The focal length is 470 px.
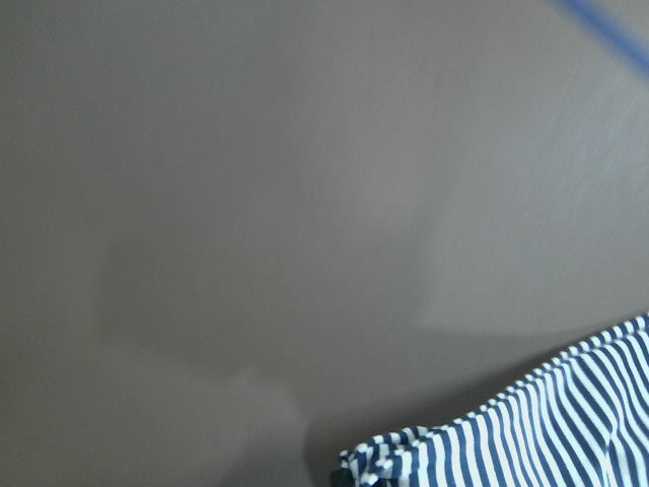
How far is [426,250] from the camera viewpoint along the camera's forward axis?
0.203m

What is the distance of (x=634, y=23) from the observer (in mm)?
220

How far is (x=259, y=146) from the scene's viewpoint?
202 millimetres

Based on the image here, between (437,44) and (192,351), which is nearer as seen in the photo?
(192,351)

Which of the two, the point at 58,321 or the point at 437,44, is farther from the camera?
the point at 437,44

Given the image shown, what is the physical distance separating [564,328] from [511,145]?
8.3 cm

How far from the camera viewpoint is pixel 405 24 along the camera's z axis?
211 mm

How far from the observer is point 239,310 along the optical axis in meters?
0.195

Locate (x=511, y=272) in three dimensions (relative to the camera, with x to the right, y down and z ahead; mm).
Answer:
(81, 11, 205)

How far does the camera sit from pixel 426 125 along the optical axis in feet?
0.685

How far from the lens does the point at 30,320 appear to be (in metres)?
0.188

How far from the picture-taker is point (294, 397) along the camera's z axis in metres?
0.193

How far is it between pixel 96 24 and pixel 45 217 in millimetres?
85

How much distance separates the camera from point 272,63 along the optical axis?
205mm

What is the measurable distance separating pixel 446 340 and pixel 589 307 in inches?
2.59

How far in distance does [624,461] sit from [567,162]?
5.13 inches

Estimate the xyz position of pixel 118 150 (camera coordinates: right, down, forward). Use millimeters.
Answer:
(-86, -40, 196)

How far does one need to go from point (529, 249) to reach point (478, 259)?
0.024m

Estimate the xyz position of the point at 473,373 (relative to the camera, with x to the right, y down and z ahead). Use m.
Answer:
(0.063, 0.054, 0.200)

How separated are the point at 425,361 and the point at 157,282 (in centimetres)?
11.6
